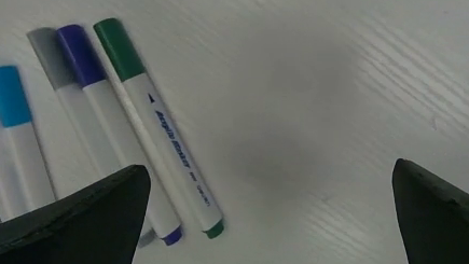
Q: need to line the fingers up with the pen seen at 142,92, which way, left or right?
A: Left.
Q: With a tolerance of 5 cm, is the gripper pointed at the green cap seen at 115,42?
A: No.
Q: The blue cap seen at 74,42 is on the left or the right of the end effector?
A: Left.
